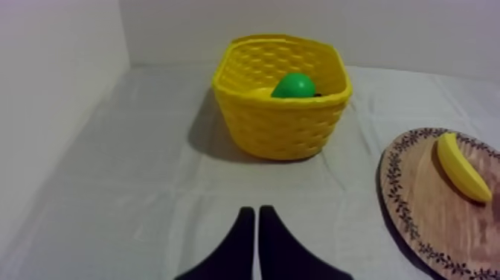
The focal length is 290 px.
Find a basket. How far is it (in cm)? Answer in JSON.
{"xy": [283, 122], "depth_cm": 35.8}
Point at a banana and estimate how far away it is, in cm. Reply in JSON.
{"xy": [463, 167], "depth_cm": 33.5}
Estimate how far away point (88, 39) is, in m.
0.498
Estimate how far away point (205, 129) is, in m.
0.481
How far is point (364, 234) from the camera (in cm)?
30.9
